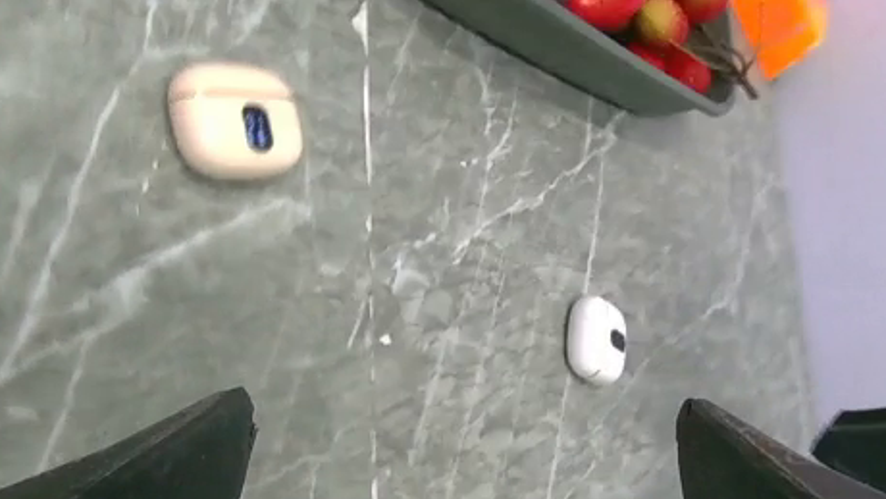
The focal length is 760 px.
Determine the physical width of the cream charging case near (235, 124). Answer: Somewhere near 0.051 meters.
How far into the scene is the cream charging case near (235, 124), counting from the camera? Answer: 0.287 meters or so.
